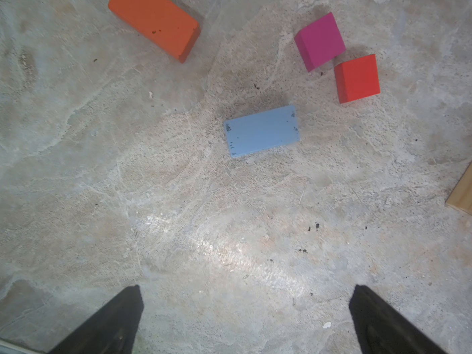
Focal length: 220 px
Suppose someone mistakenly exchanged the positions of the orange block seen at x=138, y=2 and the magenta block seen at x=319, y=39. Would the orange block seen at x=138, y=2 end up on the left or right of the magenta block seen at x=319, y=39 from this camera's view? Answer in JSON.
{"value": "right"}
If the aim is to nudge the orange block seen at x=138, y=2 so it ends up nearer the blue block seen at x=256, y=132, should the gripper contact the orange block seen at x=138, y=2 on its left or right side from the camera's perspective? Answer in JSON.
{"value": "left"}
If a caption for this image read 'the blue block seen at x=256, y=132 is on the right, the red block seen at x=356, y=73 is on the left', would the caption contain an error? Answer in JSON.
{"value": "yes"}
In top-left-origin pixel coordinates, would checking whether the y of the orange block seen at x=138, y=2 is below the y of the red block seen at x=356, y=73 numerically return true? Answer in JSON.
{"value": "yes"}
